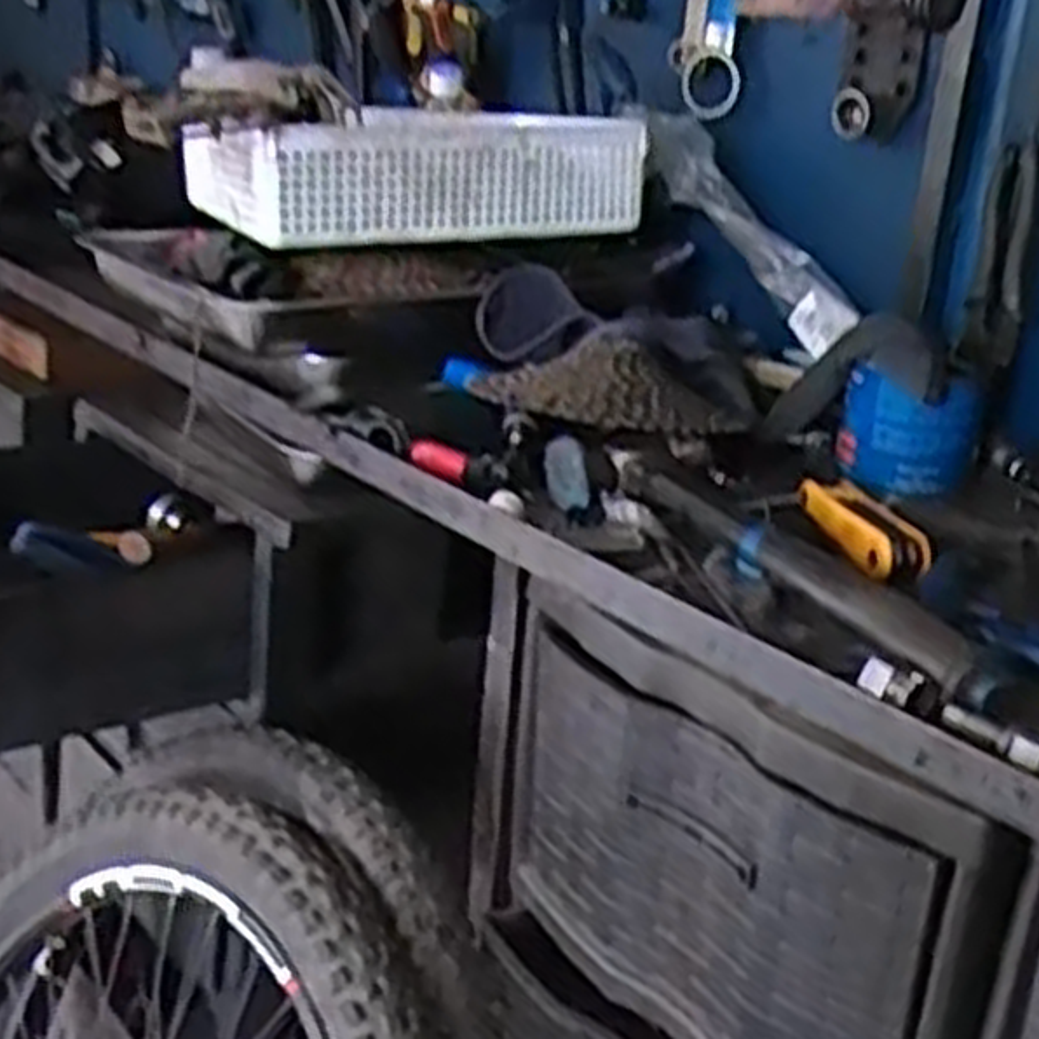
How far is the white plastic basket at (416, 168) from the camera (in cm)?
108.4
